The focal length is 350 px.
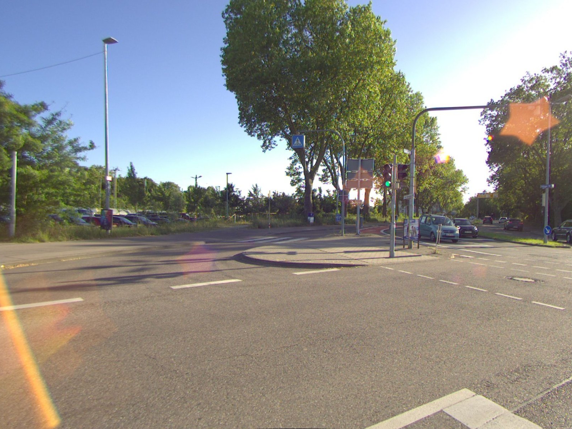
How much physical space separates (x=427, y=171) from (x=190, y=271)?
2994 inches

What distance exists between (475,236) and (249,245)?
19.1 meters

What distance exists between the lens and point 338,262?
990 cm

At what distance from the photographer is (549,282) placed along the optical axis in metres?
7.97

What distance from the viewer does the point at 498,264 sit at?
1084 centimetres

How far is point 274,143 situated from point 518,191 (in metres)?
55.7

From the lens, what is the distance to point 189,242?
1569cm

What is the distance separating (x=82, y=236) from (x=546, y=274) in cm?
1672

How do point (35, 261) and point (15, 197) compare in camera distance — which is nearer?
point (35, 261)

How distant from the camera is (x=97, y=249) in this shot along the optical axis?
11795mm

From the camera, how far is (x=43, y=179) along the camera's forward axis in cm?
1682

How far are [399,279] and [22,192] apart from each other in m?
17.7

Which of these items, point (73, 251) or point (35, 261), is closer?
point (35, 261)

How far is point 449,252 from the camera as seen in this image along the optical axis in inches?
527

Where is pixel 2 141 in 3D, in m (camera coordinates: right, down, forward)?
(-12.84, -3.17, 16.44)

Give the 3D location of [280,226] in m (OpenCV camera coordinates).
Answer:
(-0.46, 0.95, 28.49)

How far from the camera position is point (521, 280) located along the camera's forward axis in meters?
8.10

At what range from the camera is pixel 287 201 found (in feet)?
142

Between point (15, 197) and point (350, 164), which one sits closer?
point (15, 197)

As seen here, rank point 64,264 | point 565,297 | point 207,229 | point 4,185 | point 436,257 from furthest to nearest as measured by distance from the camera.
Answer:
1. point 207,229
2. point 4,185
3. point 436,257
4. point 64,264
5. point 565,297

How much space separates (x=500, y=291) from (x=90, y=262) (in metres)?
10.1

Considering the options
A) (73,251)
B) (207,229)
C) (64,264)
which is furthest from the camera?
(207,229)

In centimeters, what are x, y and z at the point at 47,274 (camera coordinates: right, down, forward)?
(-531, 127, 800)
